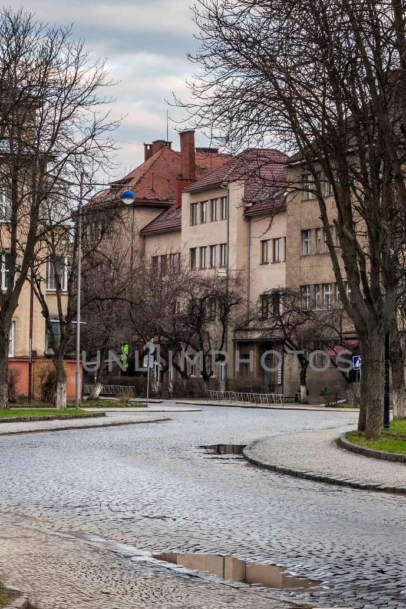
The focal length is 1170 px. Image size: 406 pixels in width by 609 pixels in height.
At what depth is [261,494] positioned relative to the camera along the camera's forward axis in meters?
16.3

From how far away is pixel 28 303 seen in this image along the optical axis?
6035 centimetres

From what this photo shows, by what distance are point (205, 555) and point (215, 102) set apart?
15977 mm

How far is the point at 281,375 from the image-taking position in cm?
7320

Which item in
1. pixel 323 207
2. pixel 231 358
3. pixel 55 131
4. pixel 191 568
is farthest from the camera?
pixel 231 358

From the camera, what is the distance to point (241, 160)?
28.5m

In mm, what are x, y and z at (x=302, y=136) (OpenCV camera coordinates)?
(2275, -3830, 26945)

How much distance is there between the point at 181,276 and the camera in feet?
252

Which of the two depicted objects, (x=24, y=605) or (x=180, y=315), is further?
(x=180, y=315)

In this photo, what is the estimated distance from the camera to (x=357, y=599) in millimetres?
8709

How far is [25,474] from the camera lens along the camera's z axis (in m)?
18.9

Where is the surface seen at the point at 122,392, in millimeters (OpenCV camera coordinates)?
(-5011, 5450, 72634)

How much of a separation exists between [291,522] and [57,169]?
101 feet

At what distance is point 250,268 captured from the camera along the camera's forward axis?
79.8m

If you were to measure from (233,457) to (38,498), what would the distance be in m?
8.63

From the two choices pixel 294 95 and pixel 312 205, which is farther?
pixel 312 205

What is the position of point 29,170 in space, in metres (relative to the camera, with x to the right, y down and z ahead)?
(-6.09, -4.68, 41.42)

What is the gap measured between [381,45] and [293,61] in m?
1.87

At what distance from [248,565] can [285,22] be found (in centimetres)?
1447

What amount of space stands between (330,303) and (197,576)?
59789 mm

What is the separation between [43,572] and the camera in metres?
9.53

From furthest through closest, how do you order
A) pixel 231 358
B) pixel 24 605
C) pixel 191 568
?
pixel 231 358, pixel 191 568, pixel 24 605

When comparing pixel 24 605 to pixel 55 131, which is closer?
pixel 24 605
